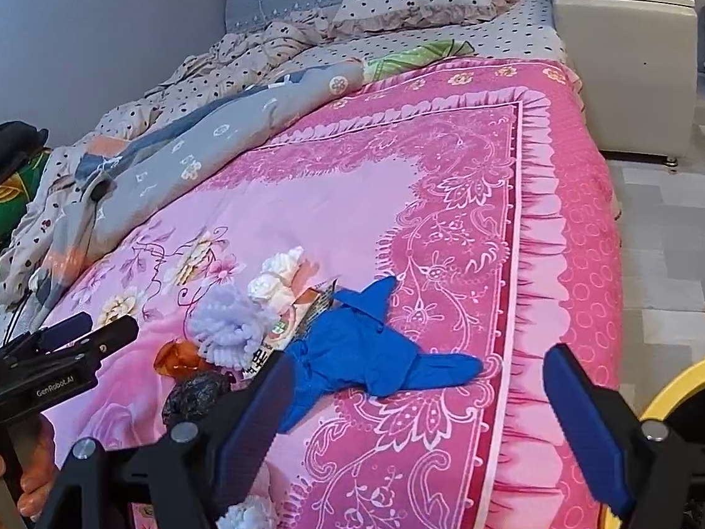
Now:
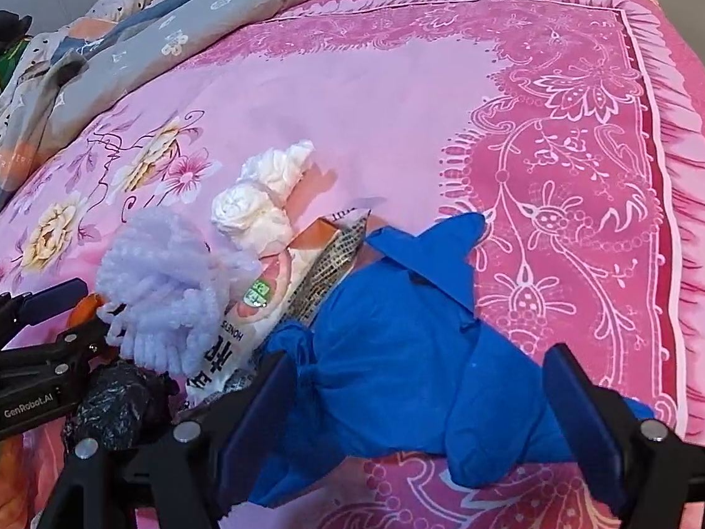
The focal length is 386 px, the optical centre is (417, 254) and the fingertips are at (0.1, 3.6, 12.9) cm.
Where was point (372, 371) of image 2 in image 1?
[331, 348]
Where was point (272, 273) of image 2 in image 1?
[286, 317]
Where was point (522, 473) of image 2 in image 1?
[408, 394]
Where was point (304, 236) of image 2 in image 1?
[301, 298]
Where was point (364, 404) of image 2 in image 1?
[328, 363]
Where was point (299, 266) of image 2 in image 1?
[299, 312]
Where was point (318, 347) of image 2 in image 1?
[308, 345]
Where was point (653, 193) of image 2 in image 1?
[505, 244]
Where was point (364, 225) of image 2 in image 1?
[332, 289]
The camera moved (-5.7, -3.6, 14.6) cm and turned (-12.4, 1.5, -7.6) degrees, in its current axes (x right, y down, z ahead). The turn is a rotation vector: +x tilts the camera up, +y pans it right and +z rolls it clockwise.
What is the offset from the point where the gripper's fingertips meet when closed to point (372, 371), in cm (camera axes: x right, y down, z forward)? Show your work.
Same point in image 1: (331, 348)
Lens distortion: small
Corrected for the turn = (331, 348) rotated by (12.4, -1.5, 7.6) degrees = (317, 251)
Disparity in y = 251 - 371 = -120 px
Pixels from centre = 251 - 254 = -3 px
Depth = (focal length * move down - pixels from centre * move ahead) / disparity = (386 * (-3.6) - (-3) * 14.6) / (-120) = (-1389.6 - (-43.8)) / (-120) = -1345.8 / (-120) = 11.2 cm
Right of the camera = (x - centre x) * depth / focal length = (372 - 417) * 11.2 / 386 = -1.3 cm
Down from the camera = (y - centre y) * depth / focal length = (371 - 254) * 11.2 / 386 = 3.4 cm
From the fingertips = (right, down, depth) - fingertips = (-1.3, 3.4, 11.2) - (0.1, 3.6, 12.9) = (-1.4, -0.2, -1.7) cm
Between the fingers? yes
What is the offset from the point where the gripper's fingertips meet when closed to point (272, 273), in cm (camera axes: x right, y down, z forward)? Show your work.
Same point in image 1: (286, 317)
Lens distortion: too large to triangulate
Depth by eye ~ 15.6 cm
Right of the camera ~ -6.2 cm
Down from the camera ~ 0.8 cm
From the fingertips = (right, down, depth) - fingertips = (-6.2, 0.8, 15.6) - (0.1, 3.6, 12.9) = (-6.3, -2.8, 2.7) cm
Between the fingers? no
